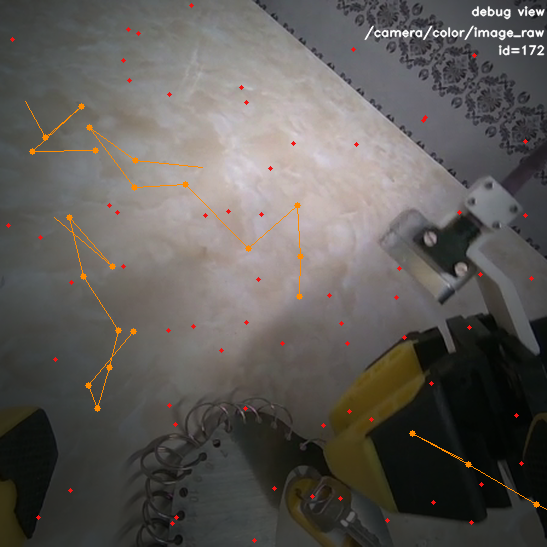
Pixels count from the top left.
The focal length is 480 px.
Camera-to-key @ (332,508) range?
24.6 centimeters
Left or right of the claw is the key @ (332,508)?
Right
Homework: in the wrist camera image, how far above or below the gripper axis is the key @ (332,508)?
Down by 15.2 centimeters
